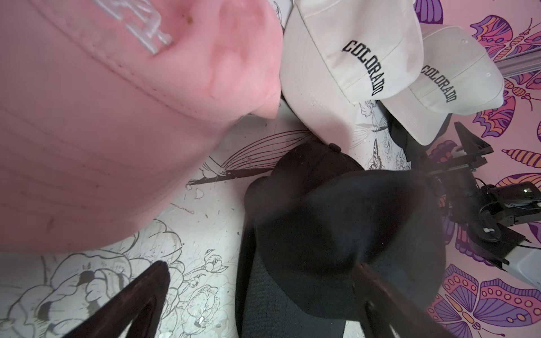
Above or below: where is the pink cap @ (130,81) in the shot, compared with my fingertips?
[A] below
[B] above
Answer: [B]
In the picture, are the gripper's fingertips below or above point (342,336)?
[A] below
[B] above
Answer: [B]
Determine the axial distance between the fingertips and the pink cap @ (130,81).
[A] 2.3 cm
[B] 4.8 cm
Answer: [A]
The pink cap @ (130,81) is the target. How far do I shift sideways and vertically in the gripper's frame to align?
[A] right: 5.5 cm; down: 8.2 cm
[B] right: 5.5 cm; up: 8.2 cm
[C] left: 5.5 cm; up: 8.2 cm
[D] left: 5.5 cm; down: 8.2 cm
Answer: [C]
